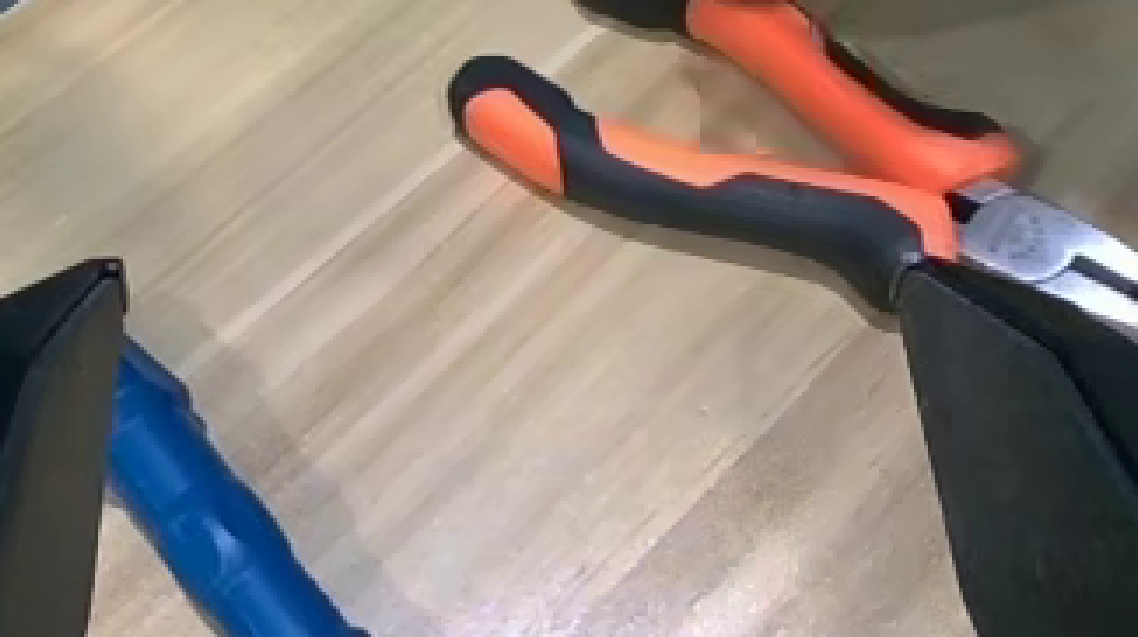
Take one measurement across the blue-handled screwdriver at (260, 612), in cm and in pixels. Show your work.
Actual size ≈ 1.5 cm
Edges: (227, 636), (310, 578)
Size in pixels = √((310 - 227)² + (636 - 578)²) = 101 px
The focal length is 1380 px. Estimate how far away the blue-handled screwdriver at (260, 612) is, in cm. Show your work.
Distance from the camera = focal length × actual size / size in pixels = 1380 × 1.5 / 101 = 20.5 cm
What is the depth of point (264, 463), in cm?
23.4
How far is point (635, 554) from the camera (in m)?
0.217
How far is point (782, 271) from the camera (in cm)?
24.2
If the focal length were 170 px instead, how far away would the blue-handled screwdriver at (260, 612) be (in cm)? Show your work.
Distance from the camera = focal length × actual size / size in pixels = 170 × 1.5 / 101 = 2.5 cm
